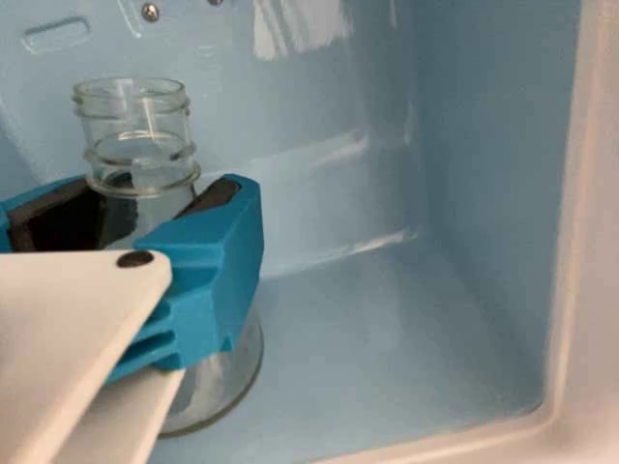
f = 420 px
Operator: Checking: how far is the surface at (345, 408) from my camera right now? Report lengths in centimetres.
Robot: That's 17.6 cm.
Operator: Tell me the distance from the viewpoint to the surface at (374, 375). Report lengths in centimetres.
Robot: It's about 18.4 cm away.
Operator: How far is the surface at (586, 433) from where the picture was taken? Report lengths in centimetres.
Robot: Roughly 13.0 cm from the viewpoint.
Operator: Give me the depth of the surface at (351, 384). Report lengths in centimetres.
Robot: Estimated at 18.3 cm.
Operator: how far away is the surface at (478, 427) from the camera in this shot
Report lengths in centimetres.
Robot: The surface at (478, 427) sits about 15.9 cm away.
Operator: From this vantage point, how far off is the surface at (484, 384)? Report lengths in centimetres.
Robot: About 16.9 cm.
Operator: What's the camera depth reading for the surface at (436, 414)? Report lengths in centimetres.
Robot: Around 16.6 cm.
